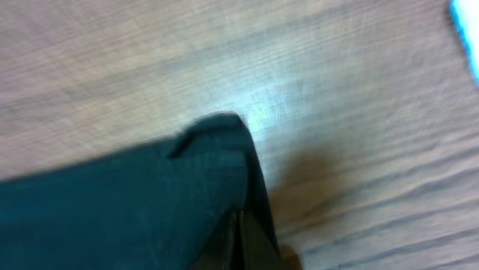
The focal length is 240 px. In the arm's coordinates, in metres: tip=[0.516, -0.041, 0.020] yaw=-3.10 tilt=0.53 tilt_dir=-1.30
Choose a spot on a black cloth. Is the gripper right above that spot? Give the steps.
Black cloth: pixel (120, 212)
Where the gripper would land: (244, 208)
Offset right in the picture ≈ -0.068 m
Offset up in the picture ≈ -0.004 m
Picture right, in the arm's axes = (cos(yaw), sin(yaw)) = (cos(-3.10), sin(-3.10)) = (-0.999, -0.042)
Picture up, in the arm's axes = (-sin(yaw), cos(yaw)) = (0.042, -0.999)
Move = offset right × picture right + offset up × picture up = -0.068 × (-0.999, -0.042) + (-0.004) × (0.042, -0.999) = (0.068, 0.007) m
Goal = tip + move = (0.516, -0.041) + (0.068, 0.007) = (0.584, -0.034) m
Distance to move = √(0.068² + 0.007²) = 0.068 m
Lined up (within 0.02 m)? 0.068 ≥ 0.02, so no
